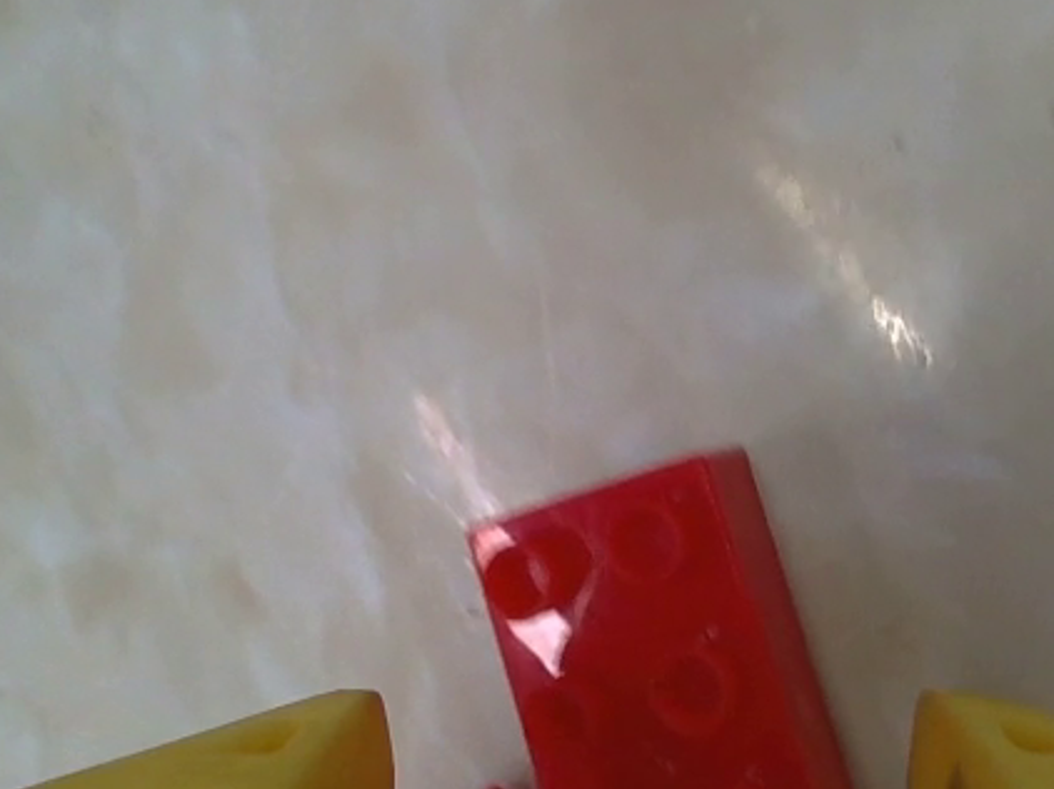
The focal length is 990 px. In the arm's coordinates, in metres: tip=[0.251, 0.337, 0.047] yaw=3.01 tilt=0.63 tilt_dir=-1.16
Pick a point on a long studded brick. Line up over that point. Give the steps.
Long studded brick: at (683, 722)
Going straight down, the gripper lands at: (694, 705)
Error right in the picture: about -0.002 m
Error up in the picture: about -0.001 m
Picture right, in the arm's axes = (cos(yaw), sin(yaw)) = (cos(3.01), sin(3.01)) = (-0.991, 0.131)
Picture up, in the arm's axes = (-sin(yaw), cos(yaw)) = (-0.131, -0.991)
Move = error right * picture right + error up * picture up = -0.002 * (-0.991, 0.131) + (-0.001) * (-0.131, -0.991) = (0.002, 0.001) m
Goal = tip + move = (0.251, 0.337) + (0.002, 0.001) = (0.253, 0.338) m
Distance to move = sqrt(0.002^2 + 0.001^2) = 0.002 m
Lined up already (within 0.02 m)? 0.002 < 0.02, so yes
